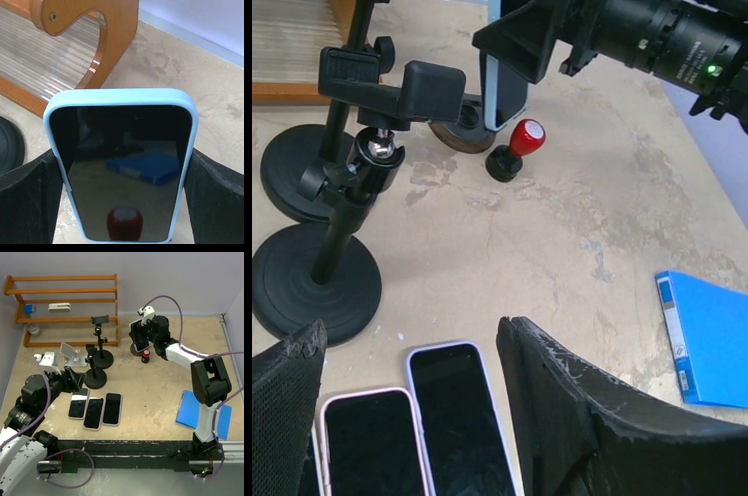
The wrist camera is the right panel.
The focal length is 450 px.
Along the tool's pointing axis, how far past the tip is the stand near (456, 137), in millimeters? Approx. 365 mm.
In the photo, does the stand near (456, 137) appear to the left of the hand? no
